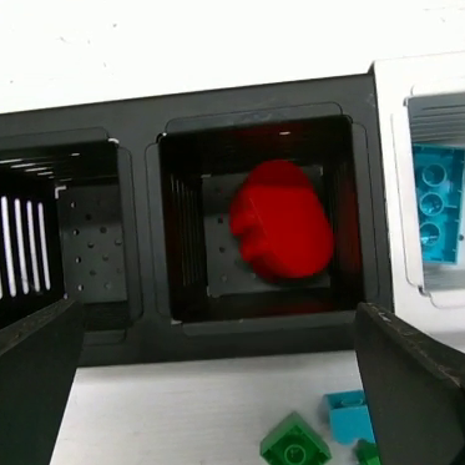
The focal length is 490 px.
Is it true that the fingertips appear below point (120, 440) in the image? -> no
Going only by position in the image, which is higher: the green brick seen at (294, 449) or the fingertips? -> the fingertips
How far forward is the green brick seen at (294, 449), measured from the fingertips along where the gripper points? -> about 19 mm
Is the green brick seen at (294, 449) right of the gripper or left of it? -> right
